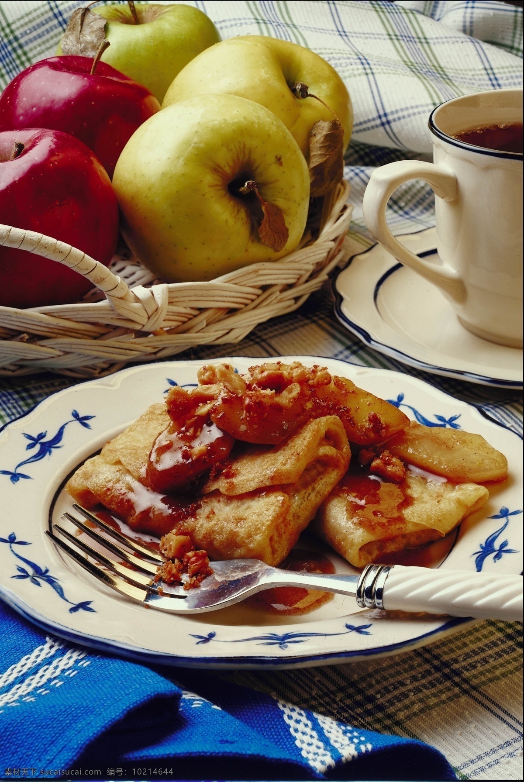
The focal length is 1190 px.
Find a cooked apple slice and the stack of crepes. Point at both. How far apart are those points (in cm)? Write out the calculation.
Cooked apple slice: pixel (449, 453), depth: about 46.8 cm
Stack of crepes: pixel (285, 467), depth: about 44.8 cm
Offset in the image plane: about 6.5 cm
Depth offset = 46.8 - 44.8 = 2.0 cm
Distance = sqrt(offset in the image plane^2 + depth offset^2) = sqrt(6.5^2 + 2.0^2) = 6.8 cm
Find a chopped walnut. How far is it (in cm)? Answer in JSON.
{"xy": [182, 561], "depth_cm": 44.6}
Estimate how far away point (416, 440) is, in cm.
46.2
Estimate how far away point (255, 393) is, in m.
0.446
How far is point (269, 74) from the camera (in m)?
0.682
